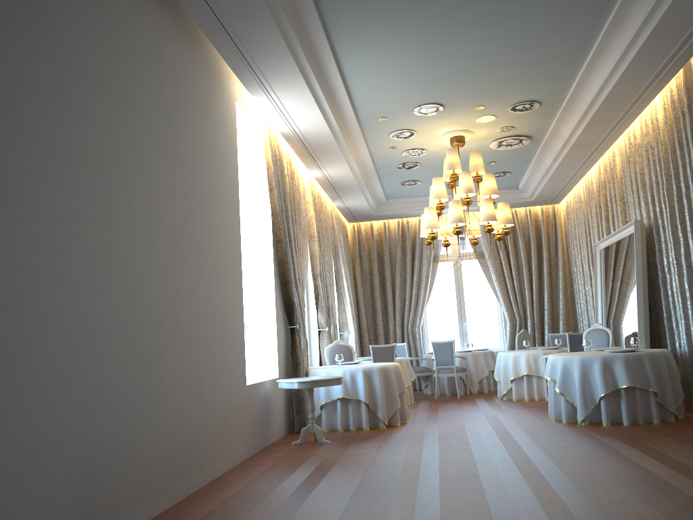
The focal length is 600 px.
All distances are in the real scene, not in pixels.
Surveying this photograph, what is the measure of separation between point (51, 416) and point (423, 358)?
975 cm

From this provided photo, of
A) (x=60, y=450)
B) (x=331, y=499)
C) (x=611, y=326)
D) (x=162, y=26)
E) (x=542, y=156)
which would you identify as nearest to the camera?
(x=60, y=450)

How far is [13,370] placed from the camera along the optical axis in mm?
3014

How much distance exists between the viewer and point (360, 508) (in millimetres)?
4215

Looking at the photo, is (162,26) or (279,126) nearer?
(162,26)

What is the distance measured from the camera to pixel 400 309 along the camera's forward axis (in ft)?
46.2

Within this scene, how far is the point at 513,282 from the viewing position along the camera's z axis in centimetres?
1386

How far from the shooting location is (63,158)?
358 cm

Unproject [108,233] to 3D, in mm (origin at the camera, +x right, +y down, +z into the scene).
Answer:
(-1590, -179, 4013)

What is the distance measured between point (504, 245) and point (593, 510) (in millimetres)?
10762

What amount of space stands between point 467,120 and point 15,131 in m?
6.88

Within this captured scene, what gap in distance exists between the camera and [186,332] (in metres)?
5.13

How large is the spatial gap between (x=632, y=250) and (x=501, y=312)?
564 centimetres

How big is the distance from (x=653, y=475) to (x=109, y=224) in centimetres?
442

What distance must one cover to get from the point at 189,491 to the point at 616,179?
8.26 m

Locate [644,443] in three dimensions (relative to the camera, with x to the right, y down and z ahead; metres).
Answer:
(2.94, 1.80, 5.91)

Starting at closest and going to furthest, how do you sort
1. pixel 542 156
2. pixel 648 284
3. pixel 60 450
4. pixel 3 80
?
pixel 3 80 → pixel 60 450 → pixel 648 284 → pixel 542 156

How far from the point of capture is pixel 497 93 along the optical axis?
8.00 meters

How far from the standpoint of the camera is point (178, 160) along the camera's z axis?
17.3 ft

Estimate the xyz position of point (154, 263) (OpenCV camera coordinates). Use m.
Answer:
(-1.49, 0.03, 4.65)

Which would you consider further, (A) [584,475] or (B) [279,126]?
(B) [279,126]

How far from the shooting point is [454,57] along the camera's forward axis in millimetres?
6894

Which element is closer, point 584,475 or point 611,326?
point 584,475
